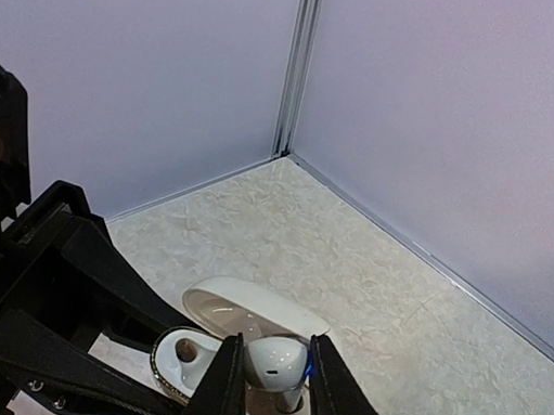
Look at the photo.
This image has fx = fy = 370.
> Horizontally, does moving the gripper right lead away from the white charging case located at (x=228, y=306)?
A) No
B) Yes
B)
> Given the location of the white charging case located at (x=228, y=306), what camera-frame translation (left/right, up/down, forward/back) would bring the white earbud located at (x=275, y=360) to it? Use centimetres.
Left 1.4 cm, then up 0.8 cm, then forward 1.8 cm.
